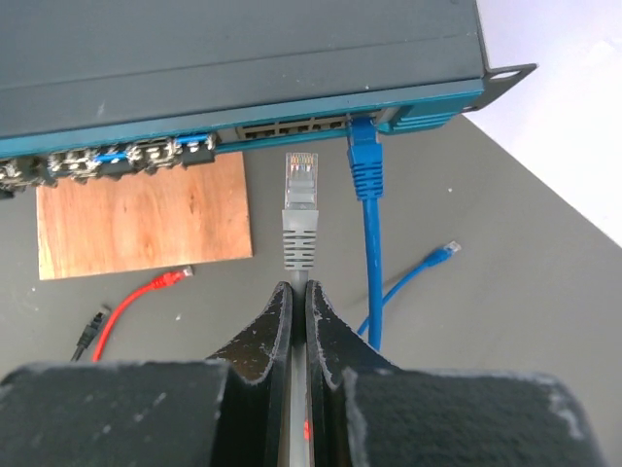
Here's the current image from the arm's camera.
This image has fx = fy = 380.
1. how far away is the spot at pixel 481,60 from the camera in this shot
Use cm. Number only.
13.5
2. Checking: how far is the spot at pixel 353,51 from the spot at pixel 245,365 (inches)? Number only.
4.3
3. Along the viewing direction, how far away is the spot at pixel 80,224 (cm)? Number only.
40.5
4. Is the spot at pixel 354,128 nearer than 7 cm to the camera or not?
No
